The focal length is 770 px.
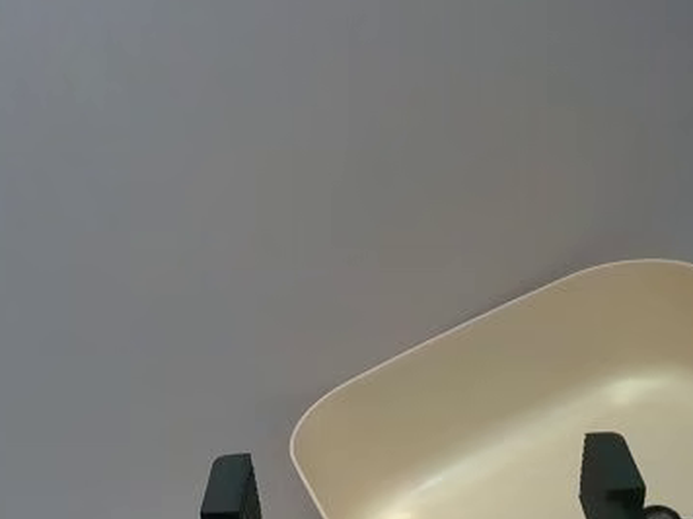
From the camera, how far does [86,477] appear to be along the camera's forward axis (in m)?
0.36

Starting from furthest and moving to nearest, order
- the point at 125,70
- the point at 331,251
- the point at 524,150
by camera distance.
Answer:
the point at 524,150
the point at 331,251
the point at 125,70

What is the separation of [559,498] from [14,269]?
11.13 inches

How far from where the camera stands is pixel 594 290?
44.2 cm

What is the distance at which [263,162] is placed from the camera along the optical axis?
1.205 feet

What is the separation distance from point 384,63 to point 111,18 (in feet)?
0.42

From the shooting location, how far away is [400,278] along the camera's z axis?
409 mm

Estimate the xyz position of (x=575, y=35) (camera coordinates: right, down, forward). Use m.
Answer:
(0.125, -0.122, 0.421)

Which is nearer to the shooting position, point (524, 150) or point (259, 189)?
point (259, 189)

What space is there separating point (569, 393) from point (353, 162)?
0.19 metres

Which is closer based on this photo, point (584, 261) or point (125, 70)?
point (125, 70)

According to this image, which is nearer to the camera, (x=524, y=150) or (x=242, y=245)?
(x=242, y=245)

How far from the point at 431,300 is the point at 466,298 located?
0.02 metres

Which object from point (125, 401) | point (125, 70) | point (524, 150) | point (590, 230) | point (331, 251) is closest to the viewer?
point (125, 70)

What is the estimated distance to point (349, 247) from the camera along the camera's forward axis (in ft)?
1.29

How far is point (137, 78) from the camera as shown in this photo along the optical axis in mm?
337

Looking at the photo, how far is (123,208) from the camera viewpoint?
0.35 metres

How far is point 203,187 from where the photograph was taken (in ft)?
1.18

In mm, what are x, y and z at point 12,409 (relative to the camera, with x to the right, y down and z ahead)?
(-148, 67, 343)

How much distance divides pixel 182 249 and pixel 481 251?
0.17 meters

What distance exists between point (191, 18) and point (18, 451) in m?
0.21

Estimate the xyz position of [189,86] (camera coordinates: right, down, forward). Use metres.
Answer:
(-0.068, -0.076, 0.347)

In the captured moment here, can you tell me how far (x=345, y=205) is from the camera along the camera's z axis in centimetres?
38.8
